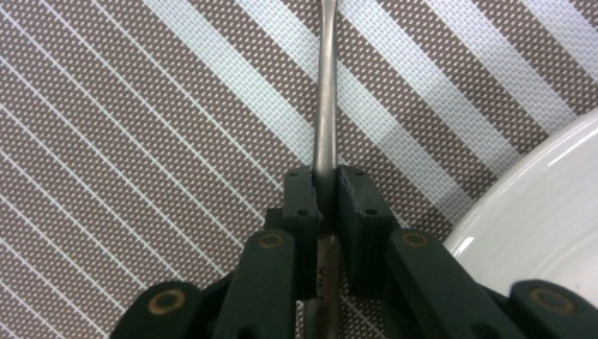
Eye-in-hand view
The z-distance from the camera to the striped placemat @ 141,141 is 0.115 m.
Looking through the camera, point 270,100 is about 0.114 m away.
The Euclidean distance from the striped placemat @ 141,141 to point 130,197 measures 0.022 m.
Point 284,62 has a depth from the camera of 0.112 m.
